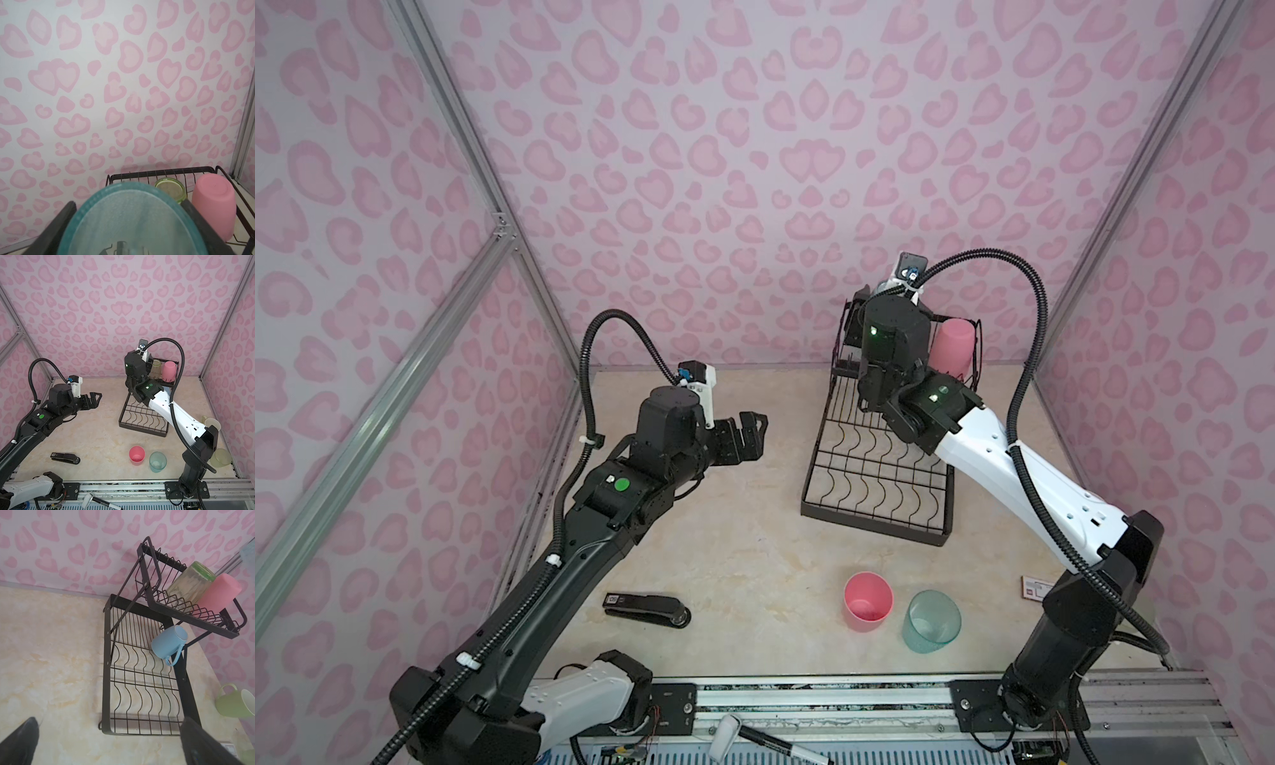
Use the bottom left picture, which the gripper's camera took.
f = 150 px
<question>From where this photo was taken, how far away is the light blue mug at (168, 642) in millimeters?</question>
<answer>It's about 484 mm away.</answer>
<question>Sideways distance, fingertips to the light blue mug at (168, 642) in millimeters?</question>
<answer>Probably 197 mm right.</answer>
